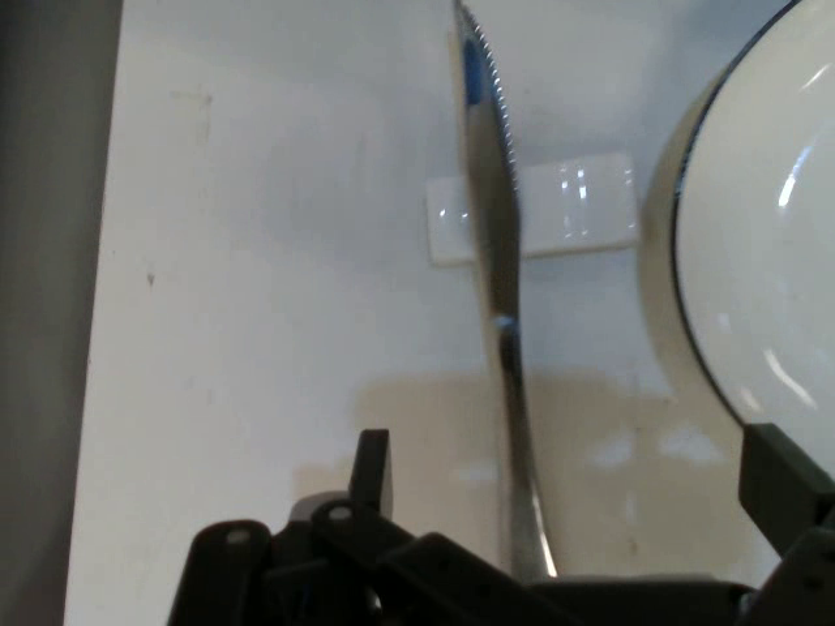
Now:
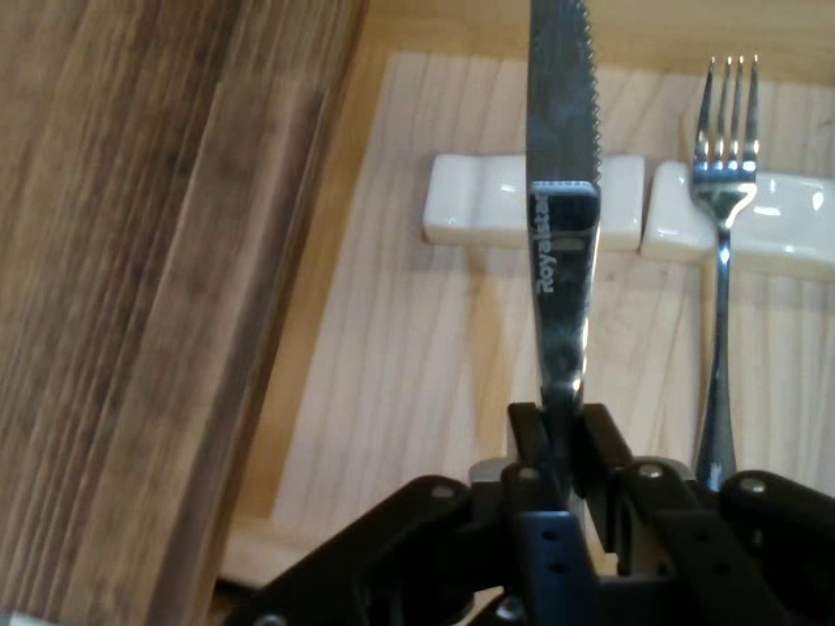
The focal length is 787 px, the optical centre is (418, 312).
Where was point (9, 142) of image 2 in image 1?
out of view
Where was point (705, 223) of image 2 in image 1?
out of view
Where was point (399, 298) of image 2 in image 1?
out of view
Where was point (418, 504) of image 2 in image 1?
on the gripper
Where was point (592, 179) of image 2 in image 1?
moved
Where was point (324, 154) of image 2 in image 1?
out of view
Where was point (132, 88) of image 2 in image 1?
out of view
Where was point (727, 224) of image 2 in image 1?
out of view
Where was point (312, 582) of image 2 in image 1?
on the gripper
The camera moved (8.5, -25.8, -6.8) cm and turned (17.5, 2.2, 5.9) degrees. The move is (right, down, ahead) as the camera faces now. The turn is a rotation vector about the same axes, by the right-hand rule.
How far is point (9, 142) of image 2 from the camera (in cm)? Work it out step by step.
Match in image 1: out of view, so can't triangulate
Estimated depth ~ 34.8 cm
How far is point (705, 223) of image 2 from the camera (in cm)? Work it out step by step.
Match in image 1: out of view, so can't triangulate
Estimated depth ~ 36.5 cm
